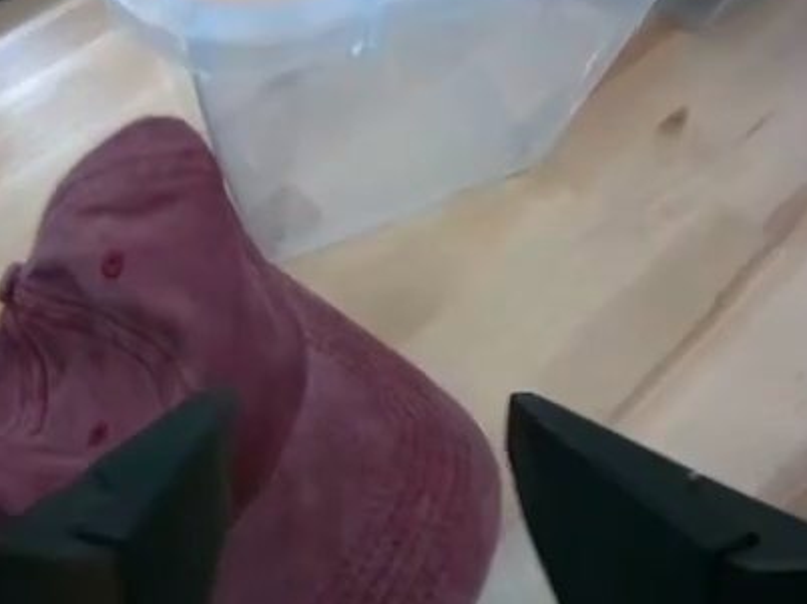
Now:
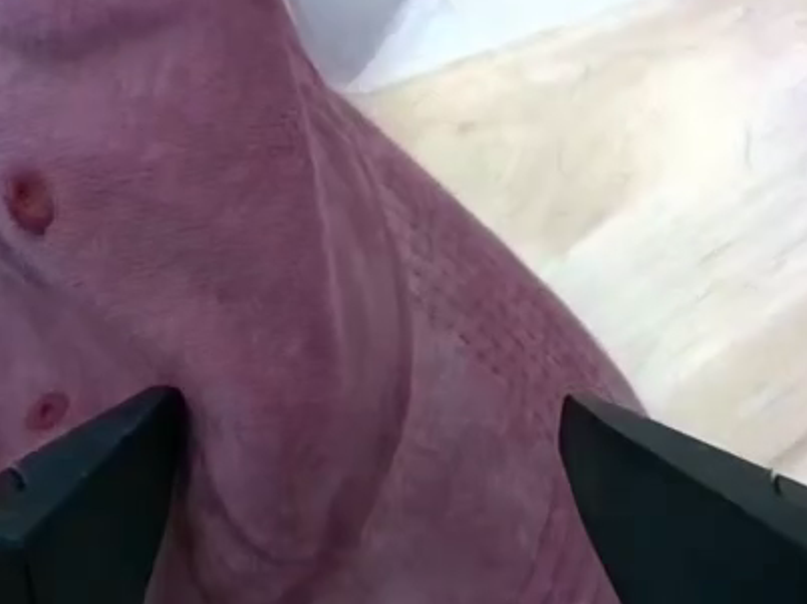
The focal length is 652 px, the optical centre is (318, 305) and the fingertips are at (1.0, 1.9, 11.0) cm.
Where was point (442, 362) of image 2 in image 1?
[326, 367]
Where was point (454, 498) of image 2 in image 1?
[338, 433]
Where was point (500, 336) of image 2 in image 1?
[364, 362]
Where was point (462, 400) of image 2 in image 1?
[339, 387]
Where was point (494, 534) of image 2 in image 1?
[366, 454]
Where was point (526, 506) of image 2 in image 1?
[384, 440]
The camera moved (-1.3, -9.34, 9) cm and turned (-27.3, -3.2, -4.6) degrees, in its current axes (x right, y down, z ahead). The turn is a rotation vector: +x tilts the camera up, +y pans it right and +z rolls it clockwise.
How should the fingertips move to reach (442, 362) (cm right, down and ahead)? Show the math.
Match in image 1: (326, 367)
Lens distortion: small
Corrected for the turn = (326, 367) rotated by (27.3, 3.2, 4.6) degrees = (373, 45)
Disparity in y = 45 − 362 = -317 px
Pixels from centre = 45 − 305 = -260 px
Depth = (focal length × move down − pixels from centre × move ahead) ÷ disparity = (652 × (-9.34) − (-260) × 9) ÷ (-317) = (-6089.68 − (-2340)) ÷ (-317) = -3749.68 ÷ (-317) = 11.8 cm
Right of the camera = (x − centre x) × depth ÷ focal length = (442 − 318) × 11.8 ÷ 652 = 2.2 cm
Down from the camera = (y − centre y) × depth ÷ focal length = (362 − 305) × 11.8 ÷ 652 = 1.0 cm
From the fingertips = (right, down, depth) − fingertips = (2.2, 1.0, 11.8) − (1.0, 1.9, 11.0) = (1.2, -0.9, 0.8) cm
Is that point where the fingertips would close? maybe
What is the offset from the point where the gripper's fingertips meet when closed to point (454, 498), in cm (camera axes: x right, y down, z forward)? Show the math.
Match in image 1: (338, 433)
Lens distortion: small
Corrected for the turn = (338, 433) rotated by (27.3, 3.2, 4.6) degrees = (378, 119)
Disparity in y = 119 − 498 = -379 px
Pixels from centre = 119 − 305 = -186 px
Depth = (focal length × move down − pixels from centre × move ahead) ÷ disparity = (652 × (-9.34) − (-186) × 9) ÷ (-379) = (-6089.68 − (-1674)) ÷ (-379) = -4415.68 ÷ (-379) = 11.7 cm
Right of the camera = (x − centre x) × depth ÷ focal length = (454 − 318) × 11.7 ÷ 652 = 2.4 cm
Down from the camera = (y − centre y) × depth ÷ focal length = (498 − 305) × 11.7 ÷ 652 = 3.5 cm
From the fingertips = (right, down, depth) − fingertips = (2.4, 3.5, 11.7) − (1.0, 1.9, 11.0) = (1.4, 1.6, 0.7) cm
Is that point where the fingertips would close? maybe
